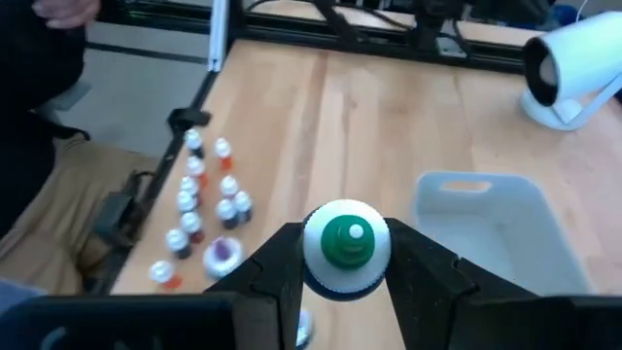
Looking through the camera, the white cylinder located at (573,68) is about 17 inches away.
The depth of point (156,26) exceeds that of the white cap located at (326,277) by 21 inches.
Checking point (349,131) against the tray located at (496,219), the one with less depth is the tray located at (496,219).
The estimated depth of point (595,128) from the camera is 21 inches.
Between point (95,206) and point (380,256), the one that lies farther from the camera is point (95,206).
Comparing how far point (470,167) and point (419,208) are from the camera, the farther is point (470,167).
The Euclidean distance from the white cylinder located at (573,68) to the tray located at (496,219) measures 10 inches.
